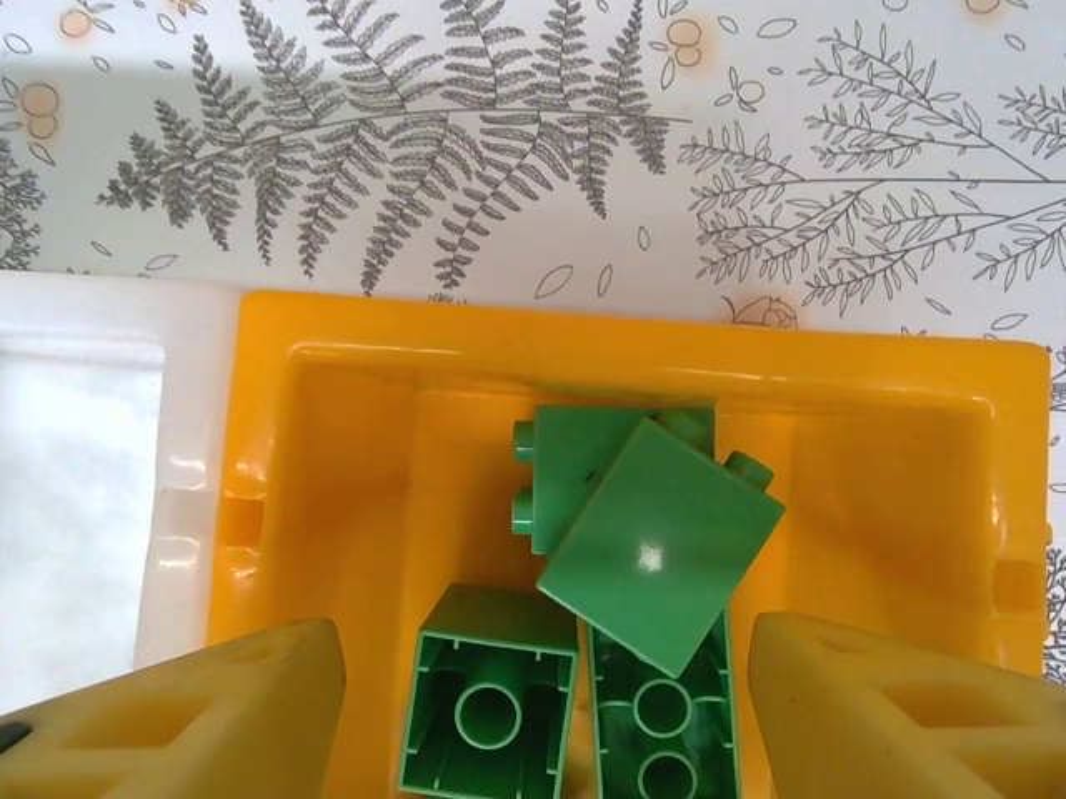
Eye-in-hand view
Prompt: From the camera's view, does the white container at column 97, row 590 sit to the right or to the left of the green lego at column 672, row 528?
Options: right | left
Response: left

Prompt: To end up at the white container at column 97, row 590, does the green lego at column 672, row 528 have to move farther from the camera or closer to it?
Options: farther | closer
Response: farther

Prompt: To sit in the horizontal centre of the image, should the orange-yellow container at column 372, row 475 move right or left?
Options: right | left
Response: right

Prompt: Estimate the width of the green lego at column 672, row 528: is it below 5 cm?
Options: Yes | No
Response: Yes

